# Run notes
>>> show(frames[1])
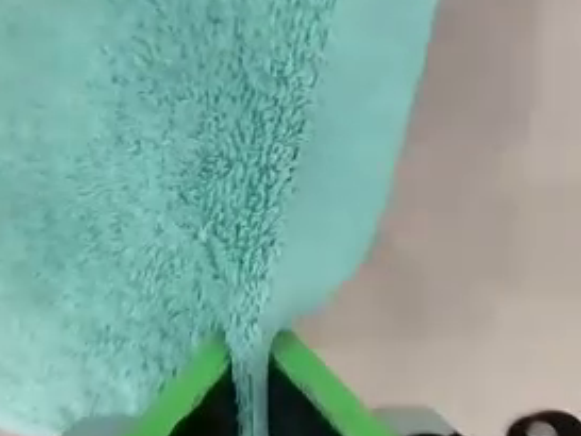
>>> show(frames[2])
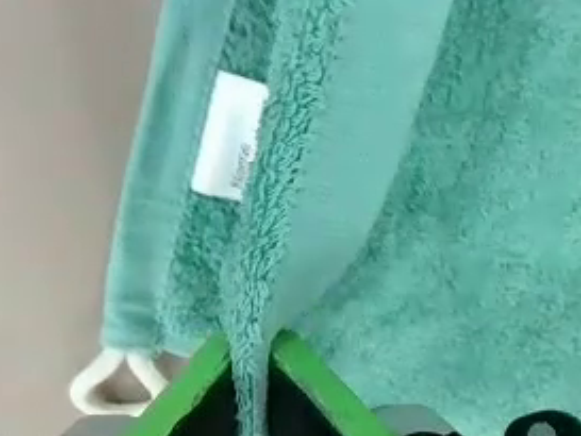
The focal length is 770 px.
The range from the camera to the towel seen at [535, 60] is 6.9 inches.
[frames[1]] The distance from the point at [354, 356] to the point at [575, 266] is 2.8 inches.
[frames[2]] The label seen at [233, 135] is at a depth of 7.2 inches.
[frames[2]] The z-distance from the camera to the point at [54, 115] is 7.6 inches.
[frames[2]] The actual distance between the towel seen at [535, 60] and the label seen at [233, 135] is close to 2.9 inches.
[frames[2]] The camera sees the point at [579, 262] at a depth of 7.9 inches.
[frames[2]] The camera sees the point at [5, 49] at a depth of 7.3 inches.
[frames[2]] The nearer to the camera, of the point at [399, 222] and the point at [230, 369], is the point at [230, 369].
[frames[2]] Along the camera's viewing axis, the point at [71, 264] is 8.3 inches out.
